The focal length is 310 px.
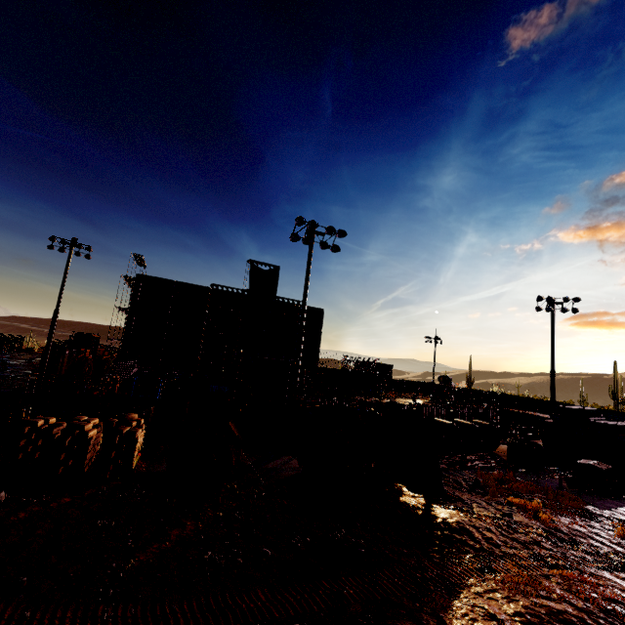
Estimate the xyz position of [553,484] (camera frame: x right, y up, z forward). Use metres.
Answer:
(11.14, -7.98, 14.46)

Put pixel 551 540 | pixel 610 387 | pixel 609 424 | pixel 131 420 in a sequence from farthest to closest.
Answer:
pixel 610 387, pixel 609 424, pixel 131 420, pixel 551 540

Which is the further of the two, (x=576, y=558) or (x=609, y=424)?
(x=609, y=424)

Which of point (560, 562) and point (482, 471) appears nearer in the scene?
point (560, 562)

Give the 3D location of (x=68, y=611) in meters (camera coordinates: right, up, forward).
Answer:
(-3.87, -4.76, 4.97)

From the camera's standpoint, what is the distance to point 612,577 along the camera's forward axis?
767cm

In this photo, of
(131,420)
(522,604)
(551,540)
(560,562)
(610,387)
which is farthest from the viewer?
(610,387)

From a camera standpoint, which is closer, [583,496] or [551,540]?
[551,540]

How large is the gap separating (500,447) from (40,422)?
24953 millimetres

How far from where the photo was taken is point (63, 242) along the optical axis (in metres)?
23.7

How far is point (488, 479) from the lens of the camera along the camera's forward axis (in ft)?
45.6

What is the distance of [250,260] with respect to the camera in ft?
130

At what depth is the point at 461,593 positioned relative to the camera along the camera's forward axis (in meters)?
6.51

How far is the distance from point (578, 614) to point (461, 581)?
210cm

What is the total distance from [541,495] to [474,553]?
754cm

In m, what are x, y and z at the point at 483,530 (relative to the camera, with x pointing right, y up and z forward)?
(4.97, -6.34, 9.07)

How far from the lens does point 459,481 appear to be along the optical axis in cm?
1309

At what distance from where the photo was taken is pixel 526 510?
36.3ft

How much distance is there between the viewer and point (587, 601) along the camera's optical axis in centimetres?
659

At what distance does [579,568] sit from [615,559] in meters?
1.70

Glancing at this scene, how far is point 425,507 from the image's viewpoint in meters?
10.1

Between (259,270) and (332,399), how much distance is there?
18303 millimetres

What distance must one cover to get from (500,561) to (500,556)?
1.04 ft
